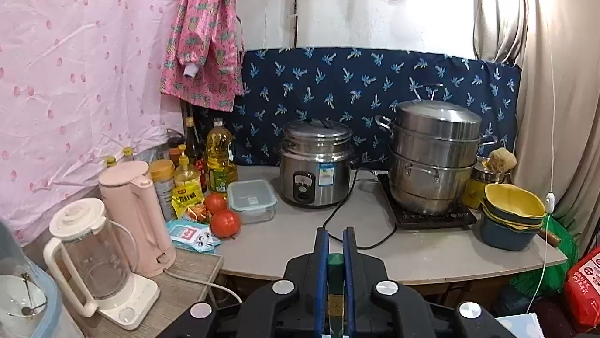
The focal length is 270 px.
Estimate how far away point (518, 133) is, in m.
0.937
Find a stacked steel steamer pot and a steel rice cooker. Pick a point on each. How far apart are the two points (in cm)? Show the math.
Stacked steel steamer pot: pixel (433, 161), depth ≈ 72.1 cm
Steel rice cooker: pixel (316, 170), depth ≈ 82.6 cm
Difference across the image ≈ 33.4 cm
Depth difference = 82.6 − 72.1 = 10.5 cm
Distance = √(difference across the image² + depth difference²) = √(33.4² + 10.5²) = 35.0 cm
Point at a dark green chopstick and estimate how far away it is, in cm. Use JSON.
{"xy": [336, 323], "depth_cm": 10.9}
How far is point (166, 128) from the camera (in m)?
0.855
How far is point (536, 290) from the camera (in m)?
0.737
